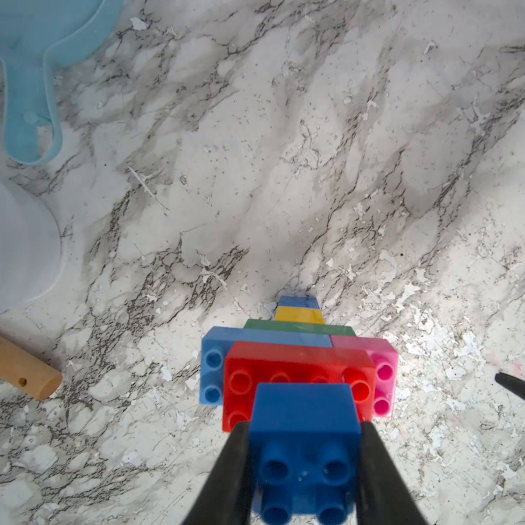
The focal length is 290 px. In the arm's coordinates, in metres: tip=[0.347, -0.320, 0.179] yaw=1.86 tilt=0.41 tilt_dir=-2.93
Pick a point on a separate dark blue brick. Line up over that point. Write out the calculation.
Separate dark blue brick: pixel (306, 425)
Going straight down, the gripper lands at: (297, 434)
Gap right in the image: about 0.002 m
Gap up in the image: about 0.015 m
Image right, in the arm's axes = (cos(yaw), sin(yaw)) = (cos(1.86), sin(1.86)) = (-0.285, 0.958)
Image up, in the arm's axes = (-sin(yaw), cos(yaw)) = (-0.958, -0.285)
Move = gap right * image right + gap up * image up = 0.002 * (-0.285, 0.958) + 0.015 * (-0.958, -0.285) = (-0.015, -0.002) m
New position = tip + move = (0.347, -0.320) + (-0.015, -0.002) = (0.332, -0.322) m
Distance to move = sqrt((-0.015)^2 + (-0.002)^2) = 0.015 m
Lined up before the move (within 0.02 m)? 0.015 < 0.02, so yes
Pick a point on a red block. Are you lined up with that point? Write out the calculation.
Red block: pixel (256, 362)
Going straight down, the gripper lands at: (297, 434)
Gap right in the image: about -0.014 m
Gap up in the image: about 0.018 m
Image right, in the arm's axes = (cos(yaw), sin(yaw)) = (cos(1.86), sin(1.86)) = (-0.285, 0.958)
Image up, in the arm's axes = (-sin(yaw), cos(yaw)) = (-0.958, -0.285)
Move = gap right * image right + gap up * image up = -0.014 * (-0.285, 0.958) + 0.018 * (-0.958, -0.285) = (-0.013, -0.019) m
New position = tip + move = (0.347, -0.320) + (-0.013, -0.019) = (0.334, -0.339) m
Distance to move = sqrt((-0.013)^2 + (-0.019)^2) = 0.023 m
Lined up (within 0.02 m)? 0.023 >= 0.02, so no
